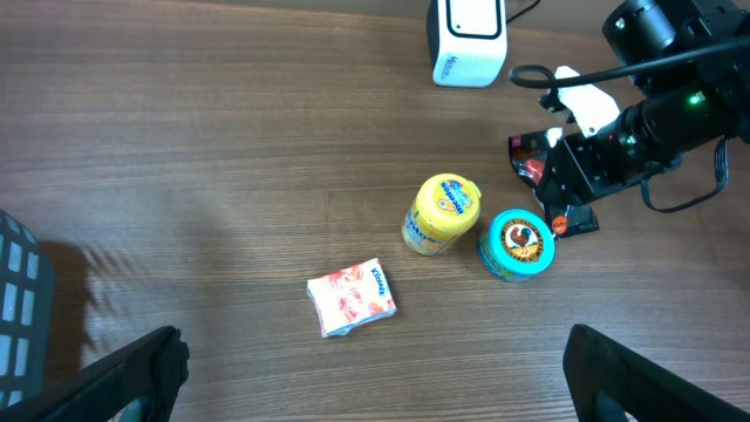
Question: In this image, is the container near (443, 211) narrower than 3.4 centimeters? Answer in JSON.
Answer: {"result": false}

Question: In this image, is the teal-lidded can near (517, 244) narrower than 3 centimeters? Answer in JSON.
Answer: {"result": false}

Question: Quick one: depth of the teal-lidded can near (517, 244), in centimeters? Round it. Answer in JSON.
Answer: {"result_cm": 39}

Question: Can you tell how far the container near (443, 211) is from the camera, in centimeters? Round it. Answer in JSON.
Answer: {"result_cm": 33}

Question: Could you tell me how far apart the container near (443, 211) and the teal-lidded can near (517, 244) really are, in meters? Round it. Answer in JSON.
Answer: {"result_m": 0.11}

